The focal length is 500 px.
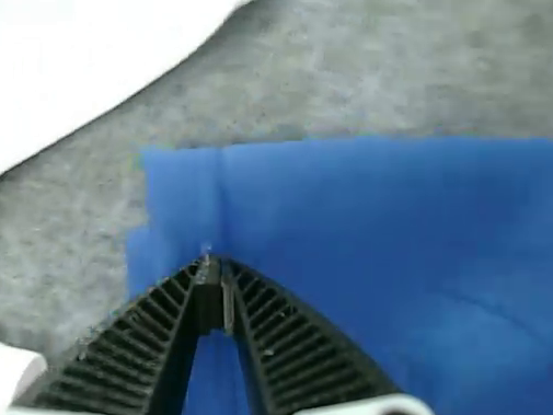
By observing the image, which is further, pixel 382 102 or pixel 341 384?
pixel 382 102

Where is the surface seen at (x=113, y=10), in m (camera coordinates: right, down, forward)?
(-0.046, -0.055, 0.135)

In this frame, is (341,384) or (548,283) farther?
(548,283)

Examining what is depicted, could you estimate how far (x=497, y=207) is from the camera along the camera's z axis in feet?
0.468

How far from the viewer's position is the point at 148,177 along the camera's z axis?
139 millimetres

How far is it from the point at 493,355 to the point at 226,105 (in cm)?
10.1

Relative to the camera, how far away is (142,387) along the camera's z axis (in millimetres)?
84

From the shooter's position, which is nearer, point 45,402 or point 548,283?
point 45,402

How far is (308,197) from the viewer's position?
0.132 m

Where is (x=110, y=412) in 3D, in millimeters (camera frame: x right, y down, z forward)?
(-26, 32, 78)

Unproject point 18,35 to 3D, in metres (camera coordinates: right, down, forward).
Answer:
(-0.073, -0.048, 0.134)

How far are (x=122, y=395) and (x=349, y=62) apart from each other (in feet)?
0.350

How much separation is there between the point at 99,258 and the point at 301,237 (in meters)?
0.059

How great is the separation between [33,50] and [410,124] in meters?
0.110

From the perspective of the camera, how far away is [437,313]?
0.139 meters

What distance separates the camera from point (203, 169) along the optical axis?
5.20 inches

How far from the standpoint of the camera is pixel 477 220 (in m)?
0.142

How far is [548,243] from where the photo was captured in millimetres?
145

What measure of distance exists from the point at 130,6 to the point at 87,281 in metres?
0.080

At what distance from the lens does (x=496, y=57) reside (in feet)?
0.484
